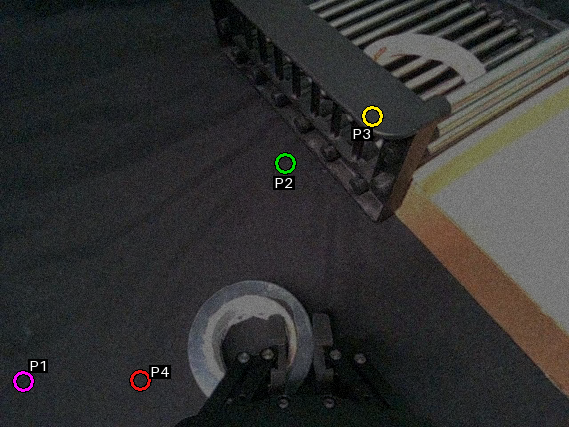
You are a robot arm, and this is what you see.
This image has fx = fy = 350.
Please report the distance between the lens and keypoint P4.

18.0 cm

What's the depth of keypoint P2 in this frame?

24.4 cm

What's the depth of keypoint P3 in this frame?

14.5 cm

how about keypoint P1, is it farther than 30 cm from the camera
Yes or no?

No

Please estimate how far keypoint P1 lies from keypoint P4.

6.4 cm

